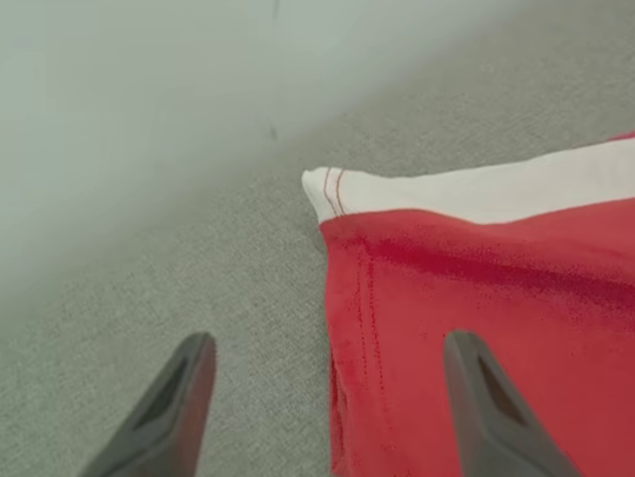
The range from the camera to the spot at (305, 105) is 48 centimetres.
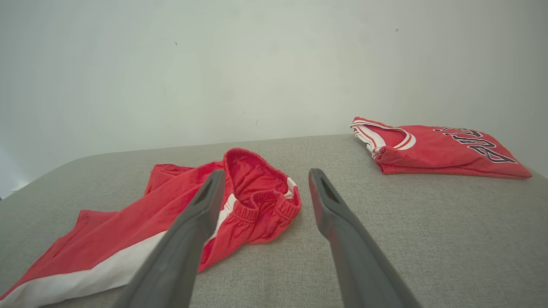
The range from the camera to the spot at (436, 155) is 30 centimetres.
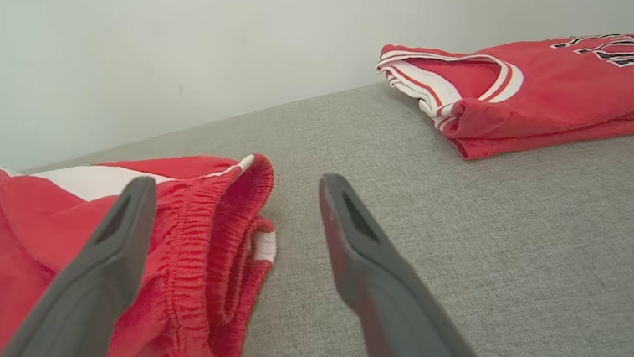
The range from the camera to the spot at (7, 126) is 56 centimetres.
